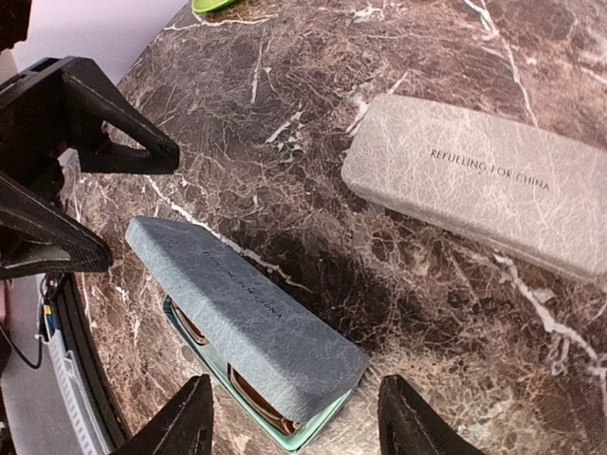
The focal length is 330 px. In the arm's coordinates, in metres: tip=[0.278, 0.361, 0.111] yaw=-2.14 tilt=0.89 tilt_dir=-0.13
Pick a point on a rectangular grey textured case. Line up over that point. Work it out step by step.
Rectangular grey textured case: pixel (291, 357)
Going straight down, the gripper lands at: (343, 376)
Offset right in the image ≈ -0.018 m
Offset up in the image ≈ 0.009 m
Image right, in the arm's axes = (cos(yaw), sin(yaw)) = (cos(-2.14), sin(-2.14)) = (-0.539, -0.842)
Image up, in the arm's axes = (-sin(yaw), cos(yaw)) = (0.842, -0.539)
Move = offset right × image right + offset up × image up = -0.018 × (-0.539, -0.842) + 0.009 × (0.842, -0.539) = (0.017, 0.010) m
Target = tip + move = (0.278, 0.361) + (0.017, 0.010) = (0.295, 0.371) m
Length of the move = √(0.017² + 0.010²) = 0.01972 m
Already lined up (within 0.02 m)? 0.01972 < 0.02, so yes
